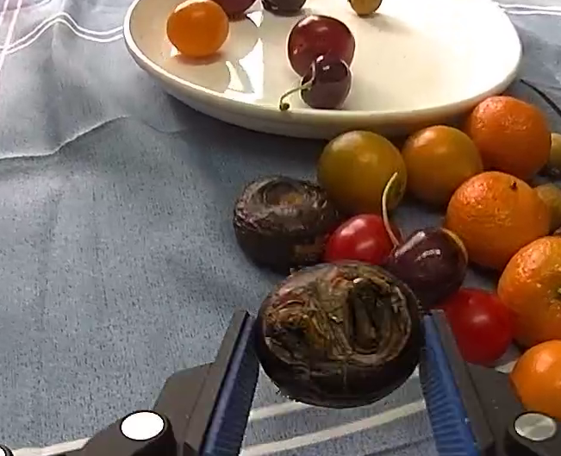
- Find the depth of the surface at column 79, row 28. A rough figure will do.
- The camera is 14 inches from the surface at column 79, row 28.
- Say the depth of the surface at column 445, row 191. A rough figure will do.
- It's 9 inches away.
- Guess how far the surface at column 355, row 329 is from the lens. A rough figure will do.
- I'd estimate 4 inches.
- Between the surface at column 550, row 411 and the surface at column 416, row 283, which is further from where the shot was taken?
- Probably the surface at column 416, row 283.
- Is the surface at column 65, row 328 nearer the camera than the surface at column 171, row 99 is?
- yes
